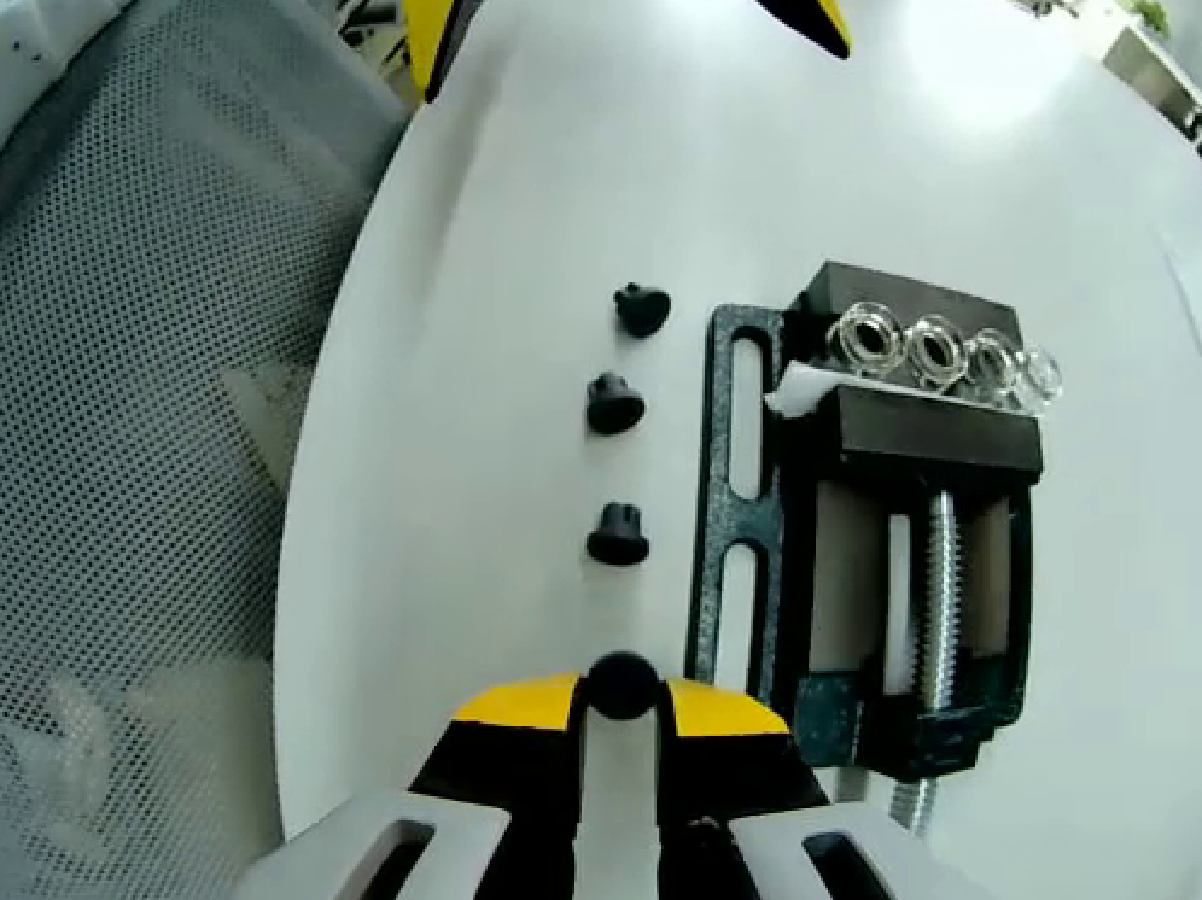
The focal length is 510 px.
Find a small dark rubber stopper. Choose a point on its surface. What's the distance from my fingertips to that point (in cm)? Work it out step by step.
Where the fingertips would meet: pixel (627, 669), depth ≈ 12.5 cm
Small dark rubber stopper: pixel (619, 544), depth ≈ 14.5 cm
Ahead = object depth − fingertip depth = 14.5 − 12.5 = 2.0 cm
Right of the fingertips ≈ -0.2 cm
Down from the fingertips ≈ -3.1 cm
Straight-line distance = √(ahead² + right² + down²) = √(2.0² + (-0.2)² + (-3.1)²) = 3.7 cm
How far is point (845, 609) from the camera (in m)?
0.128
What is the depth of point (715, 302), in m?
0.182
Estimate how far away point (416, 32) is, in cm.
10.4
